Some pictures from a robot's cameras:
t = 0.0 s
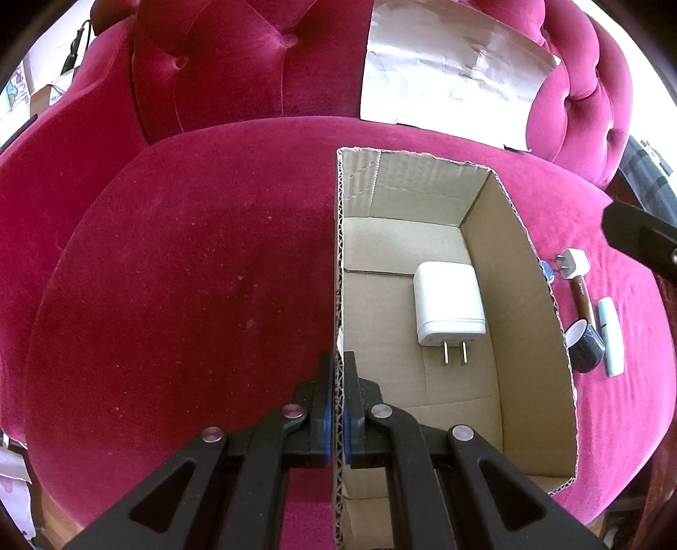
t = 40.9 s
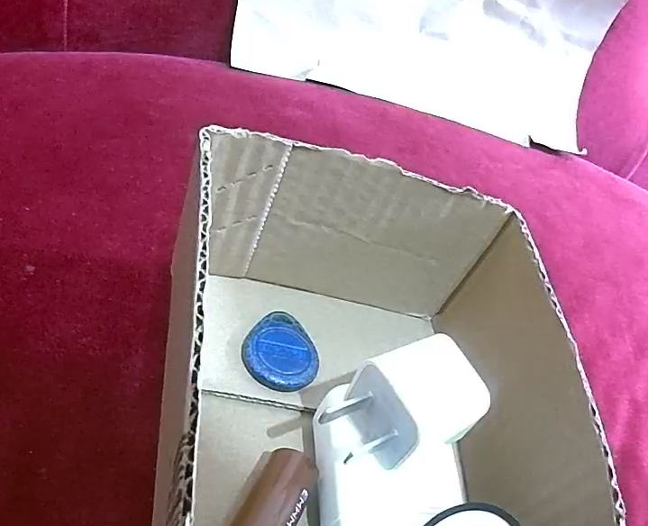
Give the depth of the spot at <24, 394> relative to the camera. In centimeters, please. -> It's 15.8 cm away.
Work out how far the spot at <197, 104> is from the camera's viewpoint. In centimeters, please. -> 32.3 cm, roughly.
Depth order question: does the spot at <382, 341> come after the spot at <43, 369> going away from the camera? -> yes
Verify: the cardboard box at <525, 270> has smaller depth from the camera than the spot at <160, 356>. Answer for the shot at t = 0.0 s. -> yes
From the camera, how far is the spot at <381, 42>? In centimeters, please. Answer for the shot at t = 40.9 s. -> I'd say 40.6 cm.
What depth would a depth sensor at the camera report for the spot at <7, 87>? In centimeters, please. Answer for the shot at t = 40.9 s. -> That's 30.2 cm.
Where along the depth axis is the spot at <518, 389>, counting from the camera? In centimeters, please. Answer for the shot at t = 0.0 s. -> It's 12.2 cm away.
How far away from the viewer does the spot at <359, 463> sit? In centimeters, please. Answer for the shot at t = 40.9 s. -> That's 14.9 cm.
